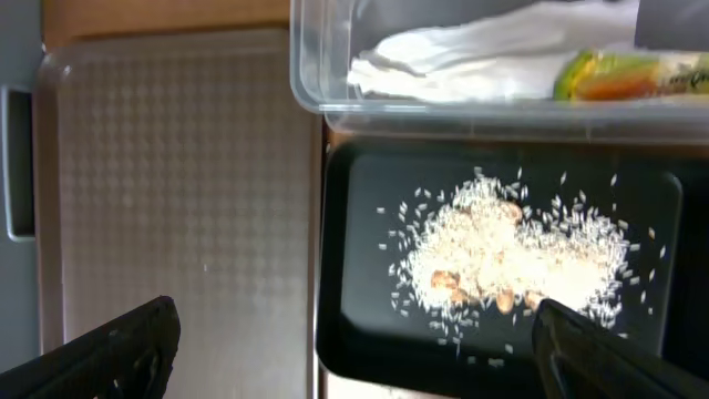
How much should the hand move up or down, in its own frame, to line up with the black tray at <378, 345>?
down 17.6 centimeters
What lateral offset do the fingertips have to make up to be aligned with the black tray at <378, 345>?
right 2.3 centimeters
What's the approach distance from the fingertips to the black tray at <378, 345>?
16.0 centimeters
